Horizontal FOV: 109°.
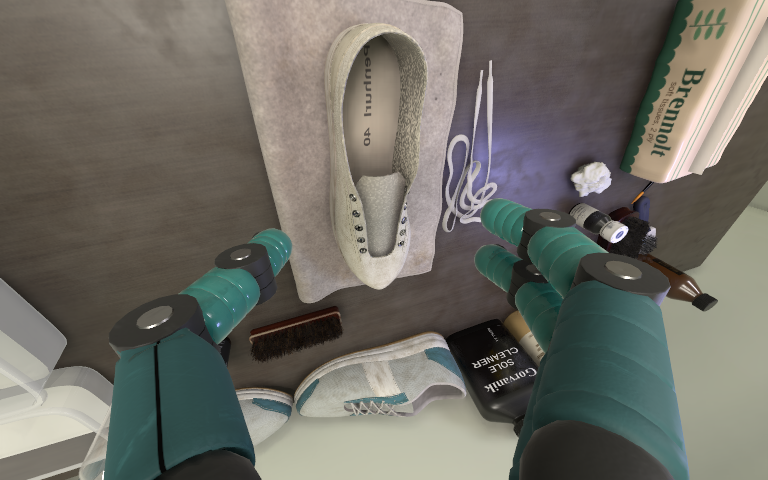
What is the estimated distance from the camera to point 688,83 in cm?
32.0

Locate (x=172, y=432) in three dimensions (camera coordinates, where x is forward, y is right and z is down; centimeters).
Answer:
(4.8, -3.7, 3.3)

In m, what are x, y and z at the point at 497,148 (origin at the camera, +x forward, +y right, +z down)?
(0.345, 0.142, -0.115)

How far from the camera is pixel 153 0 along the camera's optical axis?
19.4cm

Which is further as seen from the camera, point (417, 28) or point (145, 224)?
point (145, 224)

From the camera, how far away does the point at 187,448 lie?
46 mm

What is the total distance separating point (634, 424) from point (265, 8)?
0.912ft

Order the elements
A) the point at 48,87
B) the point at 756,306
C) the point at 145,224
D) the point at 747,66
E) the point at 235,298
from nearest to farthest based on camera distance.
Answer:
1. the point at 235,298
2. the point at 48,87
3. the point at 145,224
4. the point at 747,66
5. the point at 756,306

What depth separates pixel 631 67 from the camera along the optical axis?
1.111 ft

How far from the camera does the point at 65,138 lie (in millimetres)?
220

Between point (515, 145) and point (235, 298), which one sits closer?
point (235, 298)

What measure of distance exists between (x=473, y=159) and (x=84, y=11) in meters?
0.357

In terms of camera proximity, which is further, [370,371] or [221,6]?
[370,371]

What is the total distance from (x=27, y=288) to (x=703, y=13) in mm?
747

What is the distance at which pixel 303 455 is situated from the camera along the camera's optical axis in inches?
17.86

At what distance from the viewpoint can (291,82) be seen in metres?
0.235

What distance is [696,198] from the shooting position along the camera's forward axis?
544 mm

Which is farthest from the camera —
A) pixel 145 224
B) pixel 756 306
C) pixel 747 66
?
pixel 756 306

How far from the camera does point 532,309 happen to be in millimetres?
96

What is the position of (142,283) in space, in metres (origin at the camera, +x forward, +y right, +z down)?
(0.303, -0.267, 0.048)

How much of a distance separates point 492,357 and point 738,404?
418 mm

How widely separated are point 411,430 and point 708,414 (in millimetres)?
499

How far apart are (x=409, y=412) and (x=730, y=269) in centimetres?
93.3
